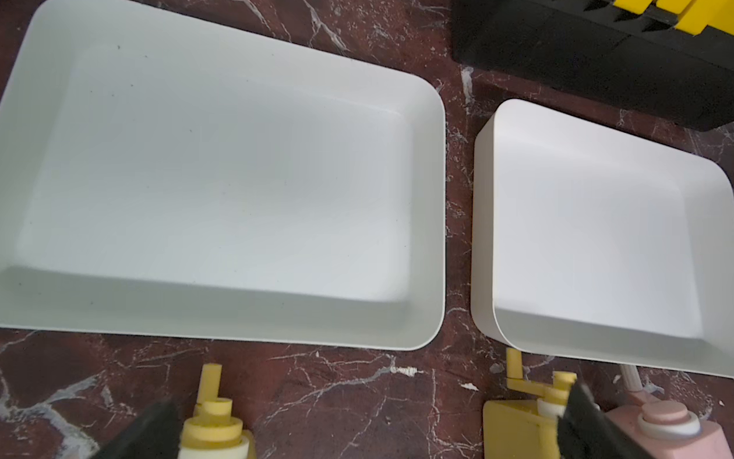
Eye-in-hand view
Question: Please determine how far apart the point at (140, 118) and the point at (36, 317) are. Measure in centimetres.
Answer: 12.8

Question: What's the depth to the point at (444, 351), in centimetres?
Answer: 30.4

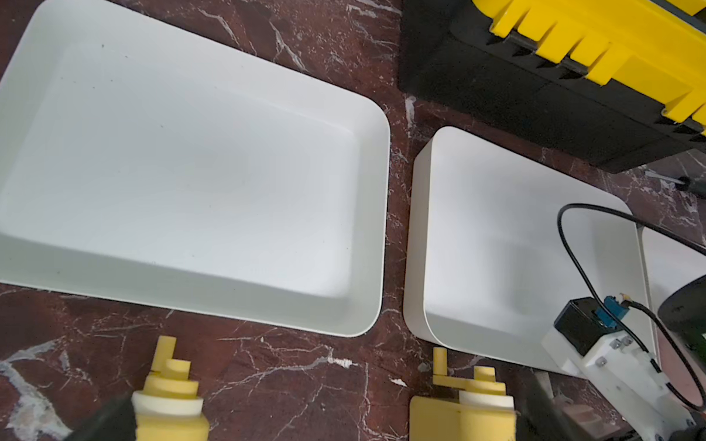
Question: Please determine how far apart the point at (691, 57) and the point at (292, 51) are. Measure in centimetres.
Answer: 33.5

Question: What's the depth to the point at (297, 265), in centimetres?
Answer: 31.6

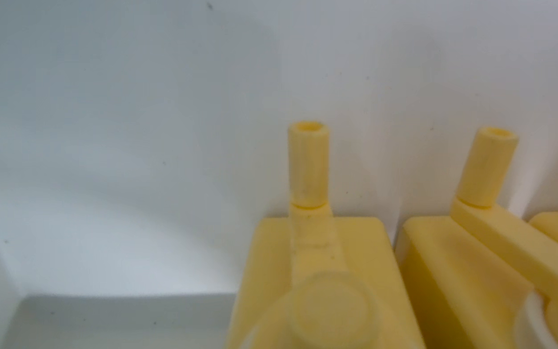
Question: Please determine how far apart the point at (224, 147) and the point at (371, 57) are. Measure in centimetres.
Answer: 5.3

Question: What's the depth to the point at (371, 57), in centimetres?
Answer: 9.1

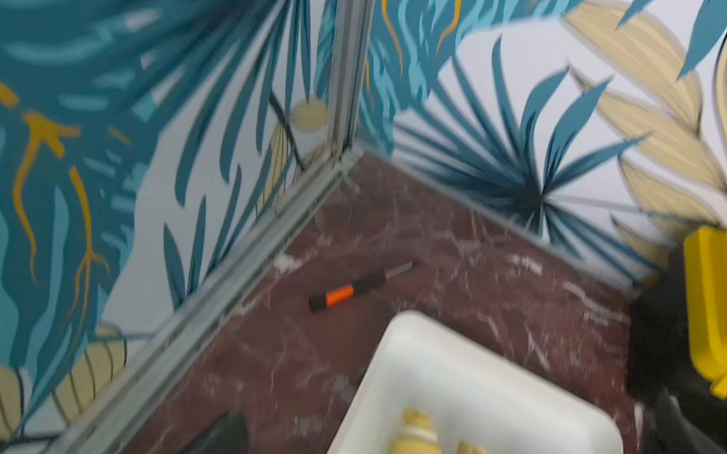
Question: Please determine how far apart the point at (676, 230) and the point at (711, 171) are. Measure in centimetres.
Answer: 9.4

Question: What's the depth to the point at (676, 230), in centimetres?
Answer: 47.4

